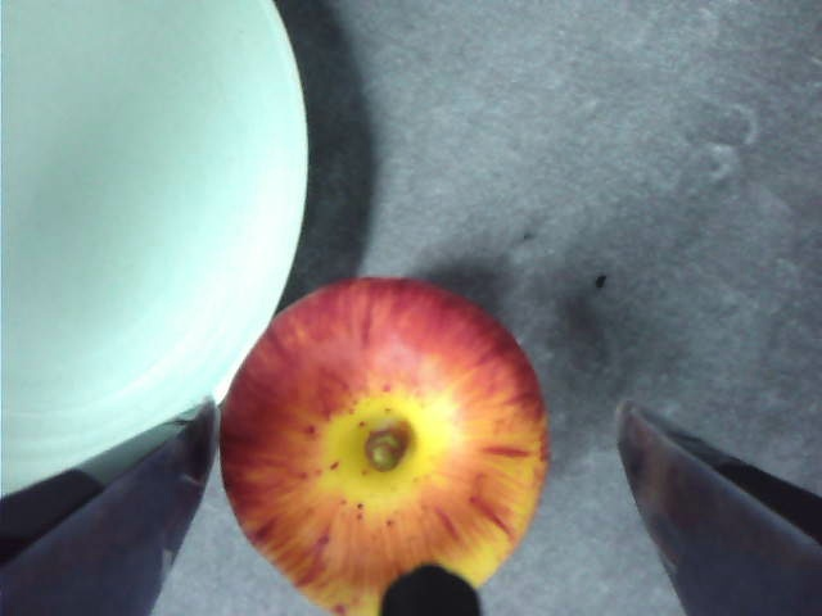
What's the distance between the gripper's fingertips and the apple at column 383, row 430 (mm)?
Answer:
25 millimetres
